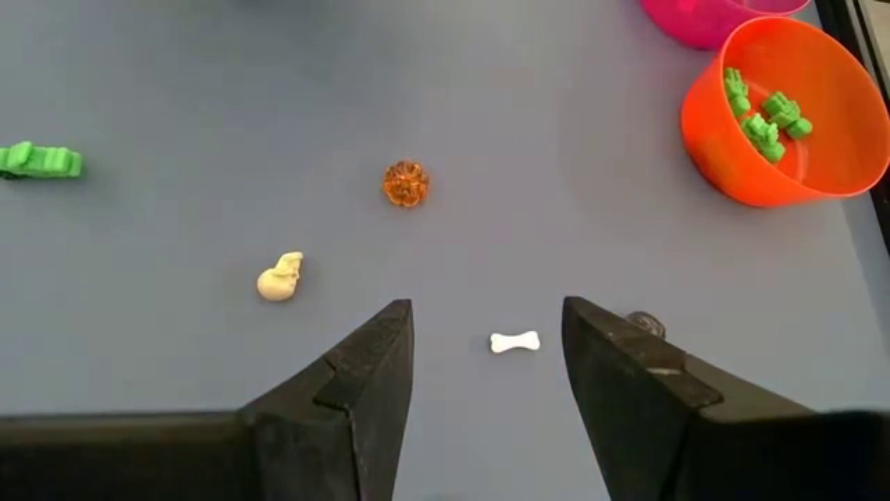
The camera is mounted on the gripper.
From the image, the width of the pumpkin is estimated at 2.3 cm.
In this photo, of the white bone and the orange bowl, the one closer to the camera is the white bone.
The actual distance between the pumpkin located at (405, 183) and the orange bowl located at (800, 105) is close to 27.9 cm.
